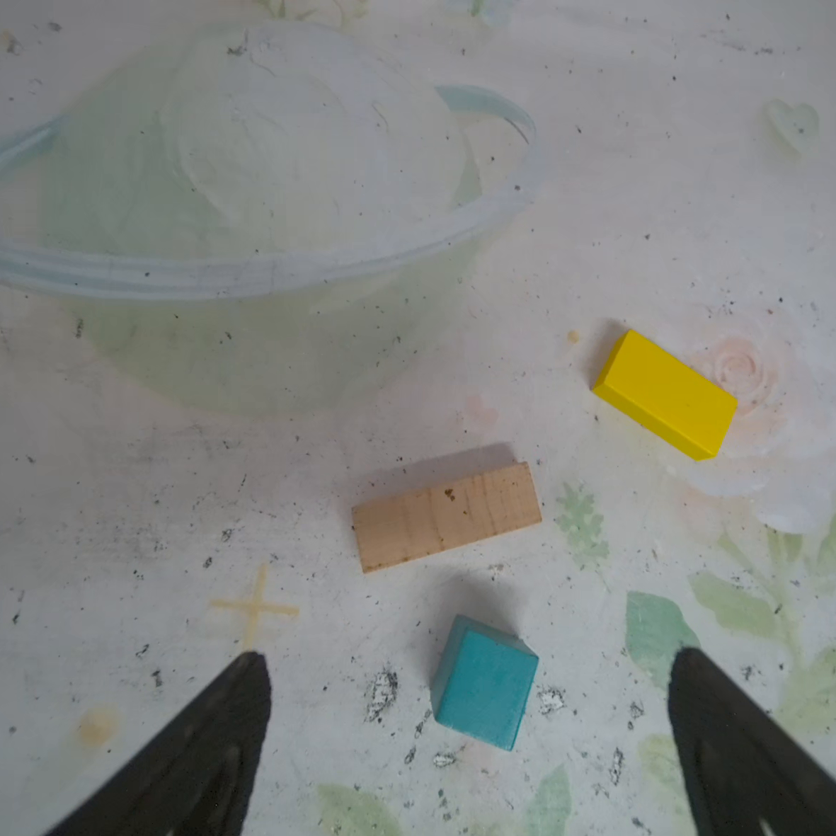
**Question:** When adding a border on one side to centre the yellow bar near column 664, row 393, which side is left without a border, left or right?
**Answer:** Left

**Question:** Shove the teal block near column 483, row 691 toward the yellow bar near column 664, row 393: does it go right or left in this picture?
**Answer:** Right

